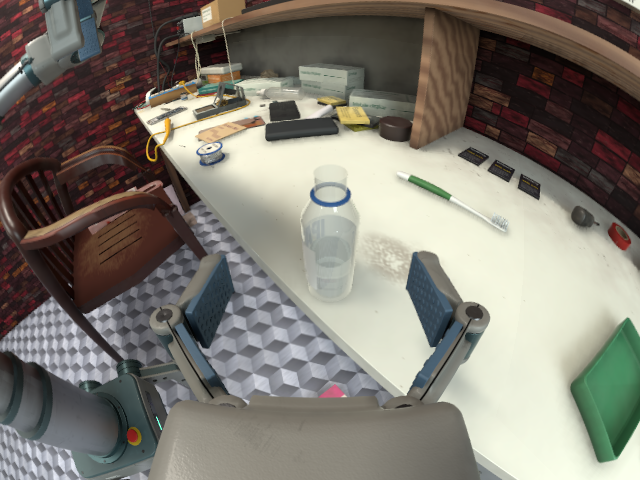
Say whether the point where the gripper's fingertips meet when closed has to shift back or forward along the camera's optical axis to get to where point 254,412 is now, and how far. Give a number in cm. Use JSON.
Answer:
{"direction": "back", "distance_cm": 8.7}

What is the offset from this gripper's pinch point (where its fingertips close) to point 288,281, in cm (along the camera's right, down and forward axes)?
(-3.1, 2.4, 11.8)

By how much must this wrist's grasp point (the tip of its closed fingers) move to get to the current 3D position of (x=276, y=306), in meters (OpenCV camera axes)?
(-0.186, 0.269, 0.947)

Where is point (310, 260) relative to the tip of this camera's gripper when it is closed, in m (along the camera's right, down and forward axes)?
(-0.007, -0.001, 0.064)

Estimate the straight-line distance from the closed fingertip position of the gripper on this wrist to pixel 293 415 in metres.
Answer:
0.090

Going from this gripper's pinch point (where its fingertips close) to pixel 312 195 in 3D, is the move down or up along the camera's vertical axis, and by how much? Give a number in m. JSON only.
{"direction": "up", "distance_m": 0.046}

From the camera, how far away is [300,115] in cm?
57.9

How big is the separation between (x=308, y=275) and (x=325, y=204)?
0.077 meters

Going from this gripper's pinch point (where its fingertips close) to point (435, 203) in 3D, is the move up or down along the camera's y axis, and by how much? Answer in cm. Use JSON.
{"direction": "up", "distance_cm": 6.8}

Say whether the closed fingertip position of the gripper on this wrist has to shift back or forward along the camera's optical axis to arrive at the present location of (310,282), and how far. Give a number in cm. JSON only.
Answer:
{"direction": "forward", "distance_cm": 8.9}

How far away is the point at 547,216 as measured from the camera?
1.044ft

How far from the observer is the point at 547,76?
329 mm

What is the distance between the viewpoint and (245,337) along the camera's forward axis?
0.978 m

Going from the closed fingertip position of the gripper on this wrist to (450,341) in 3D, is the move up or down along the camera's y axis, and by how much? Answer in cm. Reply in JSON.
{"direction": "down", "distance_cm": 1.8}

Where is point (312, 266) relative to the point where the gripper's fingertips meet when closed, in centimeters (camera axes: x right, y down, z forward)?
(-0.5, 0.4, 6.8)

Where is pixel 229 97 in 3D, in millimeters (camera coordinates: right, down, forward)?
(-329, -519, 810)

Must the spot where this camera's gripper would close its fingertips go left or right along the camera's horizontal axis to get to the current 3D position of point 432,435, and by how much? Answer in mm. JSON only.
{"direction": "right", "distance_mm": 24}

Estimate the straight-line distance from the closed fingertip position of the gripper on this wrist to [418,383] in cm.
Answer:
7.9
